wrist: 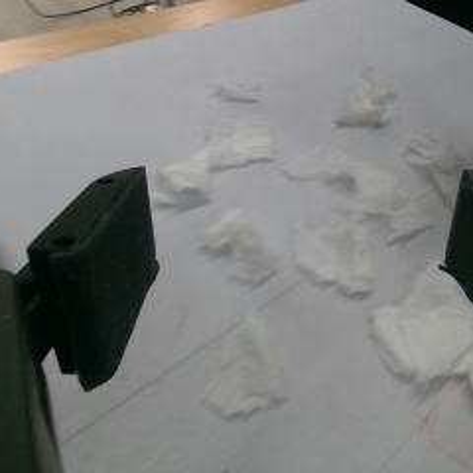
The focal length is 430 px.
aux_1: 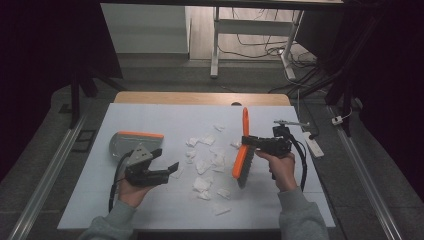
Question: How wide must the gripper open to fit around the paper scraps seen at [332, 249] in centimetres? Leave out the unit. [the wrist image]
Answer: 4.5

